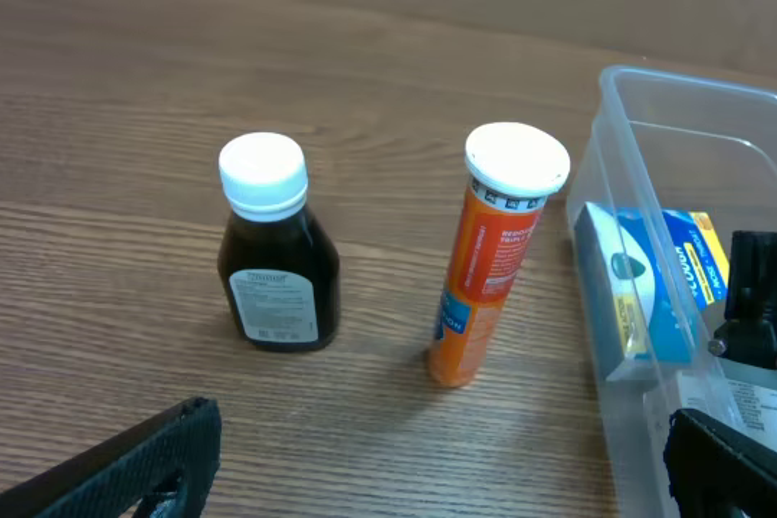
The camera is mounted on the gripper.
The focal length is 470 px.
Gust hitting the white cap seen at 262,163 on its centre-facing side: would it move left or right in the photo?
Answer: left
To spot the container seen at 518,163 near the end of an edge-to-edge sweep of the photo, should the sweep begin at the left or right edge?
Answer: left
